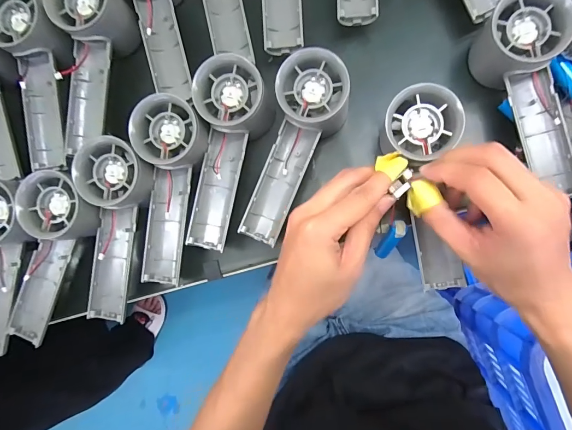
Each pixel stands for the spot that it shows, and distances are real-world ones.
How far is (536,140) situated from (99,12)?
379 millimetres

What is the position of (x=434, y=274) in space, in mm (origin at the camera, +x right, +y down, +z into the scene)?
(123, 49, 272)

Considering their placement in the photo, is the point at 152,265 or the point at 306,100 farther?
the point at 152,265

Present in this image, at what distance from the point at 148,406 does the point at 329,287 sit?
109.7 centimetres

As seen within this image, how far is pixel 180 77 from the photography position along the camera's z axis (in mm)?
323

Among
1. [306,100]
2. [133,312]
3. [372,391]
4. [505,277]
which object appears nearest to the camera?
[505,277]

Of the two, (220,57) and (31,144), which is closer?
(220,57)

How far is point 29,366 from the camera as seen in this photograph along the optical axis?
2.472ft

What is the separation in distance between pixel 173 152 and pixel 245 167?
0.06m

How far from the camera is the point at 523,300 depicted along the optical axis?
8.65 inches

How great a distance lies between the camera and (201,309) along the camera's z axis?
1.15m

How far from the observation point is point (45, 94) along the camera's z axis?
335mm

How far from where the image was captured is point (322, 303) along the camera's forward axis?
0.790 feet

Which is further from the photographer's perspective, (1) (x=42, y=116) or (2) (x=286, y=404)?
(2) (x=286, y=404)

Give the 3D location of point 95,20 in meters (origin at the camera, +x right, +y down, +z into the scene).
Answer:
(-0.161, -0.165, 0.304)

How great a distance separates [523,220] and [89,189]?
1.061 feet

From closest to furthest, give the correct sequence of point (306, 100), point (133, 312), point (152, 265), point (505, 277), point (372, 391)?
point (505, 277) < point (306, 100) < point (152, 265) < point (372, 391) < point (133, 312)

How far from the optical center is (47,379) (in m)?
0.81

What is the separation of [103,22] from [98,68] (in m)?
0.04

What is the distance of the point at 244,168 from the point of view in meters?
0.31

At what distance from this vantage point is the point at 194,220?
30.5 cm

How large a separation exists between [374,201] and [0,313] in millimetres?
348

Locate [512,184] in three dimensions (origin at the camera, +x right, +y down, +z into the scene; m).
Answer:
(0.139, -0.018, 0.198)
